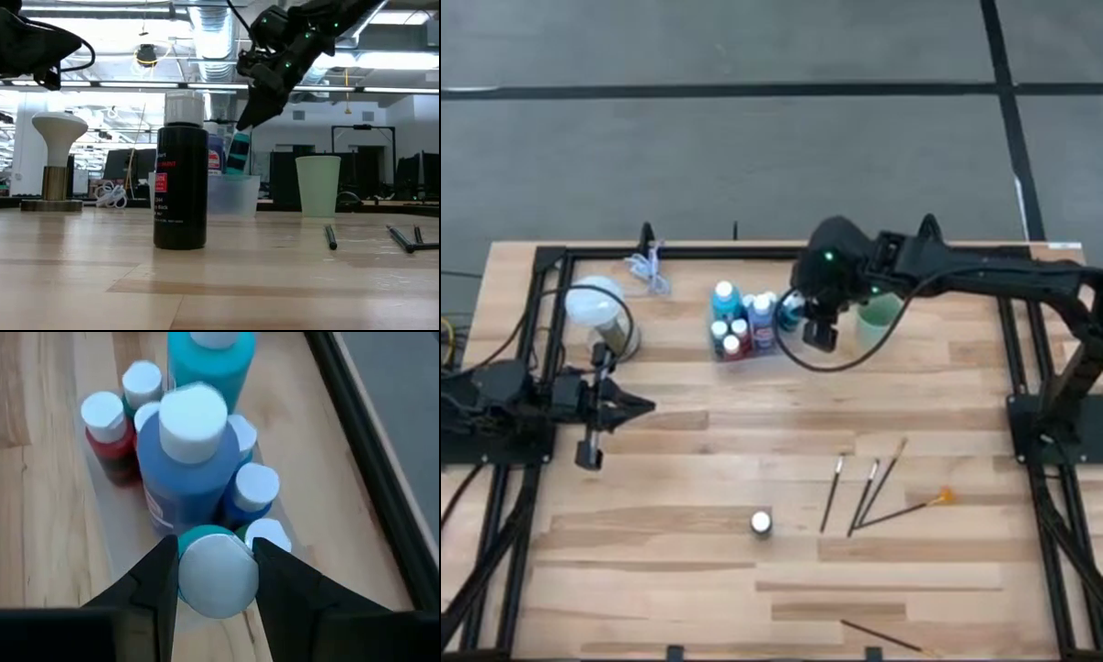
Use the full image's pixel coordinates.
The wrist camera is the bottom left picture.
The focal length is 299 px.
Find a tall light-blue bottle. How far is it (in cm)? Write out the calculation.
Position in the image: (210, 357)
Edges: (168, 373), (247, 373)
Apparent size = 247 - 168 = 79 px
Real size: about 4.6 cm
Distance from the camera = focal length * real size / apparent size = 299 * 4.6 / 79 = 17.4 cm
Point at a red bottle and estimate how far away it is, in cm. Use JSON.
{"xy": [108, 436], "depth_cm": 19.9}
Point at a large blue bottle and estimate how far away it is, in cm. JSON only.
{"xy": [188, 460], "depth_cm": 13.2}
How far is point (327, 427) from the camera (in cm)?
31.6
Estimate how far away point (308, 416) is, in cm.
31.9
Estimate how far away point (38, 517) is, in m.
0.27
